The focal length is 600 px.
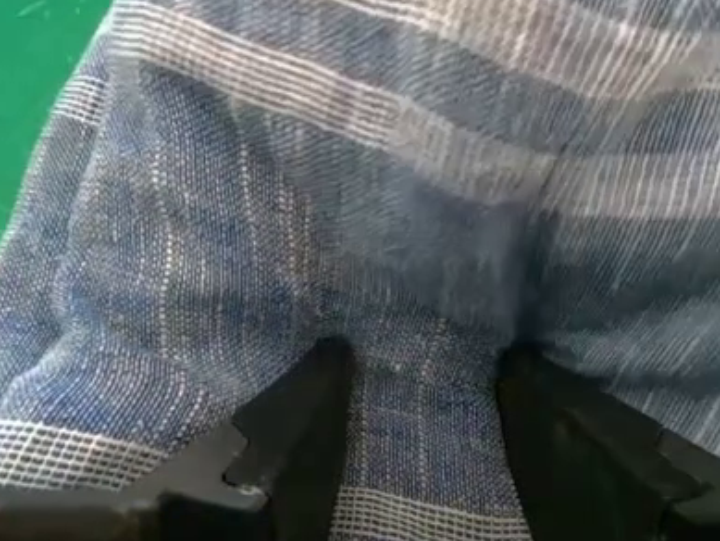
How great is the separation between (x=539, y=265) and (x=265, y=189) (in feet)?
0.15

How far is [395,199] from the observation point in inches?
3.73

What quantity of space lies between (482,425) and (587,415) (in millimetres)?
30

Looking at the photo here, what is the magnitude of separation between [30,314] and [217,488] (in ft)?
0.21

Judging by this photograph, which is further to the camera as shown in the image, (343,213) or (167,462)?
(343,213)

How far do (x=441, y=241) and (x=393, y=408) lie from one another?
0.03 meters

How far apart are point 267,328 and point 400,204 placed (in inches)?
1.21

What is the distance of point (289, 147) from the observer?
9.4 centimetres

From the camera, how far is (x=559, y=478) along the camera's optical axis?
8.0cm

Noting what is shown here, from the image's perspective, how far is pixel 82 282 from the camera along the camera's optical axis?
97 mm

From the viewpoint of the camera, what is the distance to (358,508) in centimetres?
9.9

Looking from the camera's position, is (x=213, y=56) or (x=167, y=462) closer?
(x=167, y=462)

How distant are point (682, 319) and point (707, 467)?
0.04 m

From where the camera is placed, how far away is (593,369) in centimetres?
10.2

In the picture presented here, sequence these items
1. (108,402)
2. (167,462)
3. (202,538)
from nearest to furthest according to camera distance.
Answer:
(202,538), (167,462), (108,402)

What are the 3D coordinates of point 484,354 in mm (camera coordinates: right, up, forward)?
(22, -15, 106)

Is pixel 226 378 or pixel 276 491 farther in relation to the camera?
pixel 226 378

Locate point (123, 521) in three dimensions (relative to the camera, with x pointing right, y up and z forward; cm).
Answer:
(-1.4, -1.5, 3.5)

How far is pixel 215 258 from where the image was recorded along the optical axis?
0.10m

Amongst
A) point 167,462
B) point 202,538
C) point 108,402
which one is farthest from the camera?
point 108,402

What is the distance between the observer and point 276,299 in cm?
10.1

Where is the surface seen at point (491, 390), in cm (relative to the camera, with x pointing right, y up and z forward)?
(2.3, -2.1, 10.6)

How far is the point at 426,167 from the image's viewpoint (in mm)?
93
